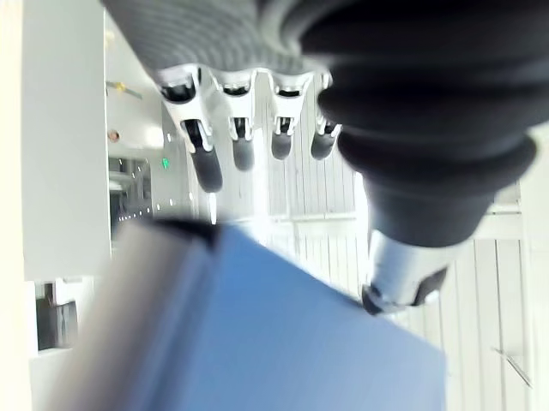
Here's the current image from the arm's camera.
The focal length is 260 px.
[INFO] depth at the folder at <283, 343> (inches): 3.4
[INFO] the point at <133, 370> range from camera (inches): 2.6
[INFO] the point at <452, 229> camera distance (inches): 2.3
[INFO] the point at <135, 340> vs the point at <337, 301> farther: point at <337, 301>
